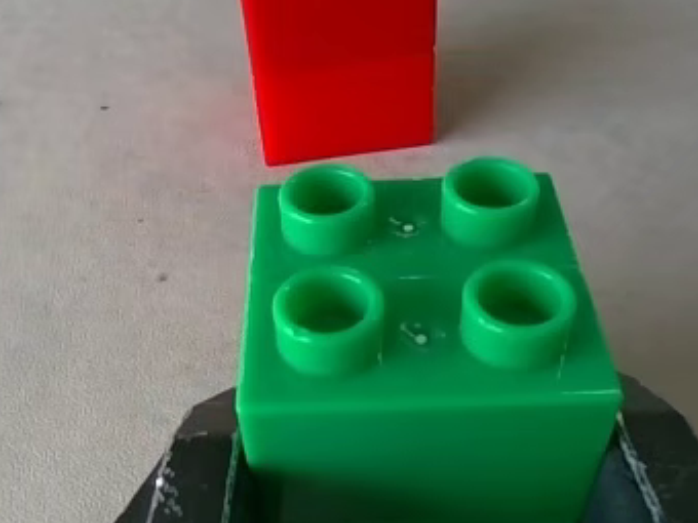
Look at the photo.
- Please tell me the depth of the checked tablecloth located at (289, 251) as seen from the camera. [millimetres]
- This photo doesn't show any checked tablecloth.
- Can you tell how far the spot at pixel (109, 417) is from the camera? [millimetres]
- 110 mm.
- Estimate the true distance between the green cube located at (423, 380) and the spot at pixel (514, 384). [millimetres]
- Estimated: 8 mm.
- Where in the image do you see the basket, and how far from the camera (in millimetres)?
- I can't see the basket here.
